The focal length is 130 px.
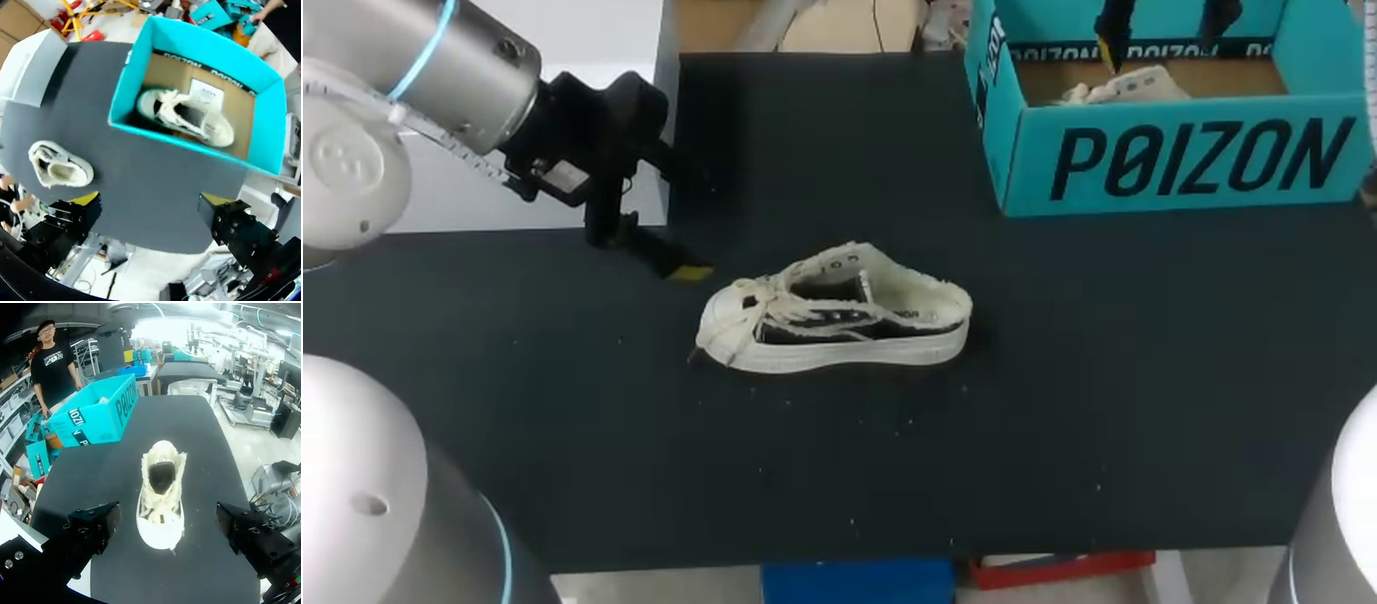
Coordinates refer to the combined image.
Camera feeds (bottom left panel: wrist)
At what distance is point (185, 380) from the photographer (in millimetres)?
1139

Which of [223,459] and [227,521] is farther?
[223,459]

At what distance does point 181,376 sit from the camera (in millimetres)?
1114

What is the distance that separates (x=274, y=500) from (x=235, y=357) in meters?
3.603

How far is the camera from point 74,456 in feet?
1.478

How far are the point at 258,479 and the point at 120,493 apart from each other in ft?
3.441

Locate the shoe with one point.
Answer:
[162, 491]

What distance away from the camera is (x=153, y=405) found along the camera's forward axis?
0.642 metres

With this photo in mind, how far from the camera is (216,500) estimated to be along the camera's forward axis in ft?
0.904

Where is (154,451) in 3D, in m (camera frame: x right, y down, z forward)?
(0.010, -0.004, 0.333)

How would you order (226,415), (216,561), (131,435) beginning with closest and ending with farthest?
(216,561) → (131,435) → (226,415)

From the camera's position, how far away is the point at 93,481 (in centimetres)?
36.3

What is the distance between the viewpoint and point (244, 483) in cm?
94.0

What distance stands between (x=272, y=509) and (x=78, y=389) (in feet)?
6.907

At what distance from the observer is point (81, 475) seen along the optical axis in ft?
1.255

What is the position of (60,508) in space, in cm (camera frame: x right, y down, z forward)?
(-28.1, 16.1, 30.8)

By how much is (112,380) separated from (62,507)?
671 mm

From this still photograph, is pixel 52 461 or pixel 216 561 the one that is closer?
pixel 216 561
